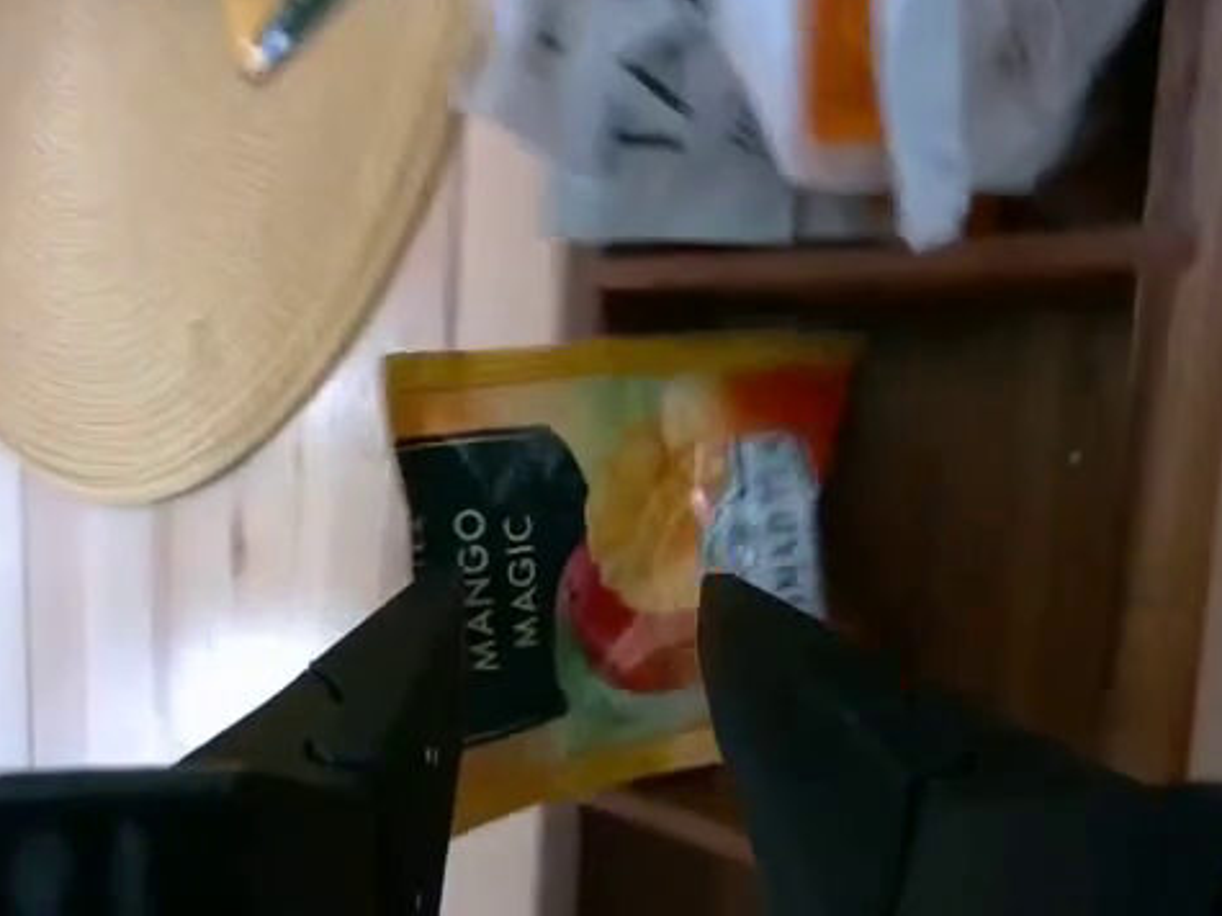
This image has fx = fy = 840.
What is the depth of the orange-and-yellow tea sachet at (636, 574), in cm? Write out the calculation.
Physical size ≈ 6.3 cm
Opposite edges: (620, 341), (651, 772)
Apparent size = √((651 − 620)² + (772 − 341)²) = 432 px
Distance = focal length × physical size / apparent size = 840 × 6.3 / 432 = 12.2 cm
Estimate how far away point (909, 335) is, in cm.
13.9
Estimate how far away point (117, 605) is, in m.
0.299
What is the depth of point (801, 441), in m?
0.130
